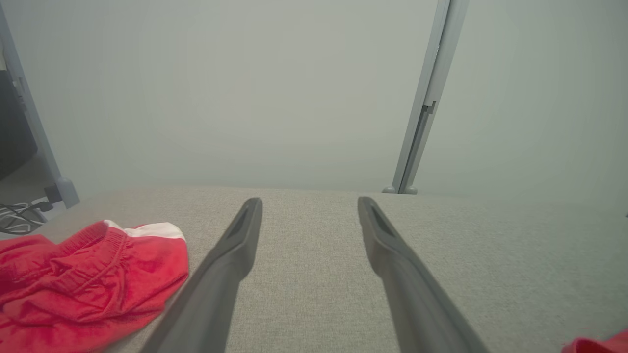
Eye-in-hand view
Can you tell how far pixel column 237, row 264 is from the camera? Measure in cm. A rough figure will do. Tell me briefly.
It's about 8 centimeters away.
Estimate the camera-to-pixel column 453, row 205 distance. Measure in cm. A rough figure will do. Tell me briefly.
The depth is 41 centimeters.
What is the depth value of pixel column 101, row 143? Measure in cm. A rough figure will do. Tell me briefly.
About 62 centimeters.
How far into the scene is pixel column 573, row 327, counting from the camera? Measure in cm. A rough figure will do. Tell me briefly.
Pixel column 573, row 327 sits about 20 centimeters away.
